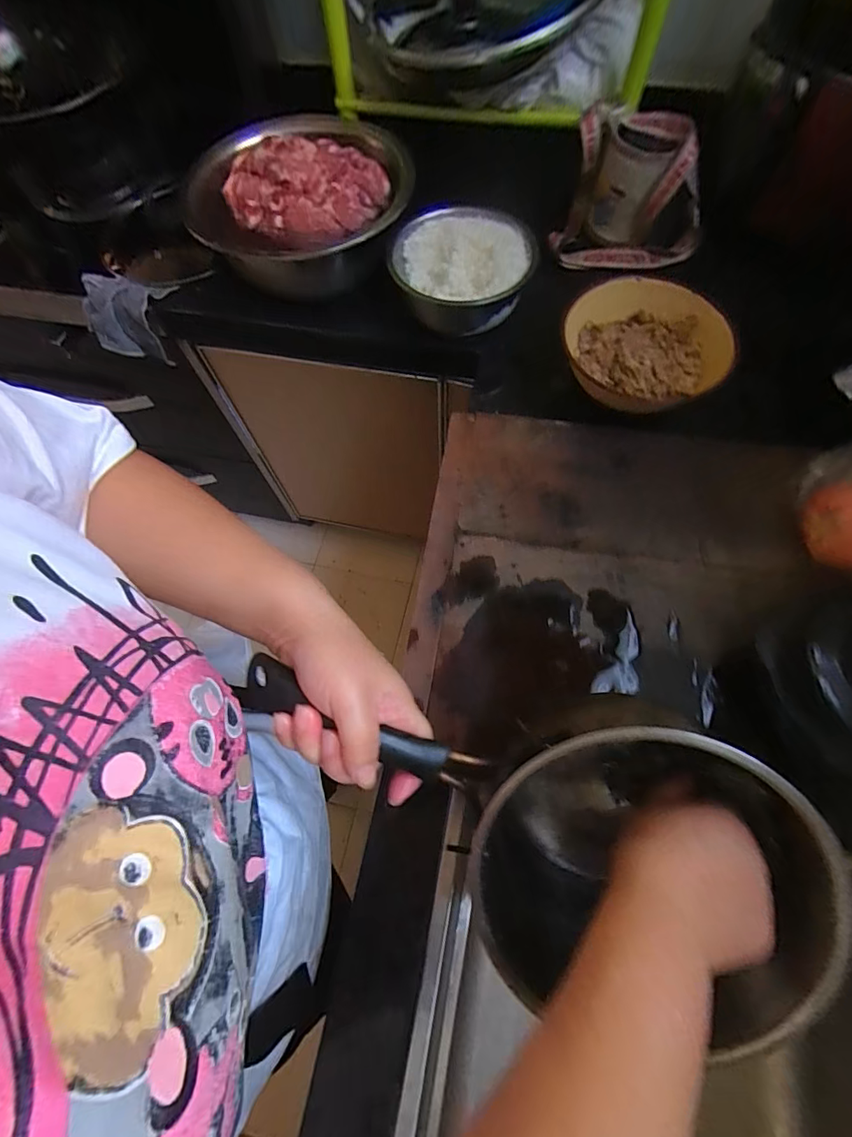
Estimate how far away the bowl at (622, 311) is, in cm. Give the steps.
Edge pixels: (563, 343), (736, 344)
Actual span ≈ 19.9 cm
Apparent span = √((736 − 563)² + (344 − 343)²) = 173 px
Focal length ≈ 460 px
Depth = focal length × actual span ÷ apparent span = 460 × 19.9 ÷ 173 = 52.9 cm
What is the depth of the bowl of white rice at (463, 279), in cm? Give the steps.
Edge pixels: (388, 269), (535, 269)
Actual span ≈ 19.0 cm
Apparent span = 535 − 388 = 147 px
Depth = focal length × actual span ÷ apparent span = 460 × 19.0 ÷ 147 = 59.5 cm
